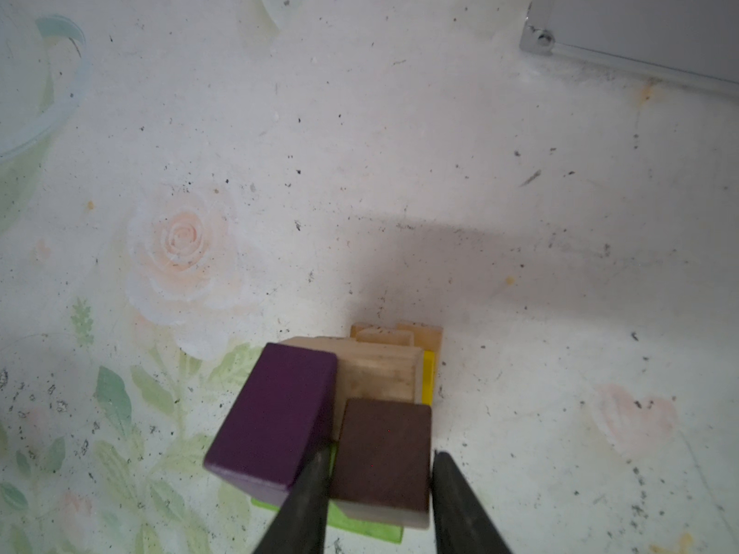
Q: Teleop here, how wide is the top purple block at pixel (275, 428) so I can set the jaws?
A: 3.2 centimetres.
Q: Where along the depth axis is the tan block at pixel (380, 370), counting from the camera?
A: 10.7 centimetres.
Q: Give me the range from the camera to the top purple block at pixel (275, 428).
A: 9.4 centimetres.
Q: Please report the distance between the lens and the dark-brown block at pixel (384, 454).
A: 9.0 centimetres.
